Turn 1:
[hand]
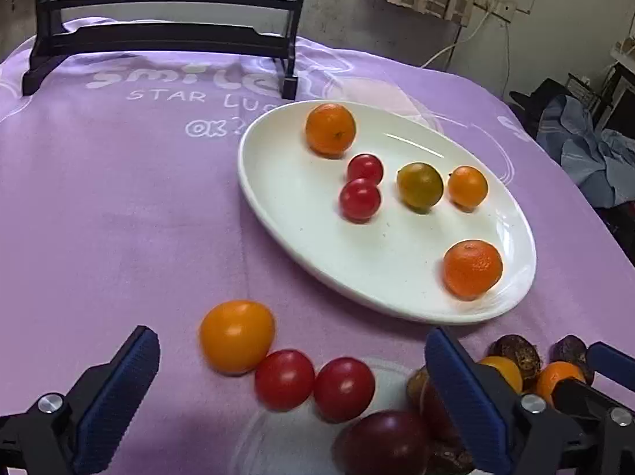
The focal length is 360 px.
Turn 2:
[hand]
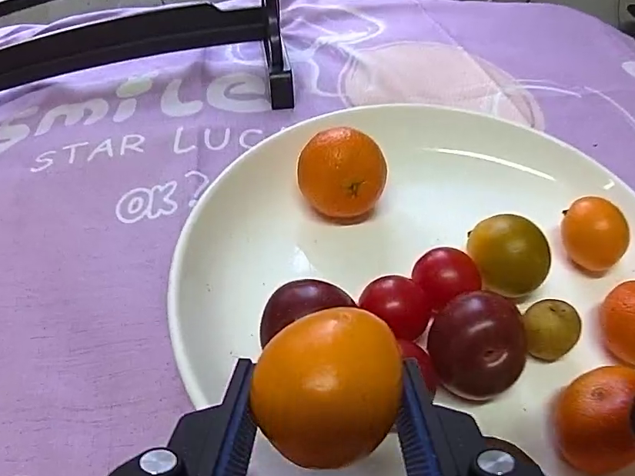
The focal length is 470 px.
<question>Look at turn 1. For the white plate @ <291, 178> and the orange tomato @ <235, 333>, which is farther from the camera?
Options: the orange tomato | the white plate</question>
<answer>the white plate</answer>
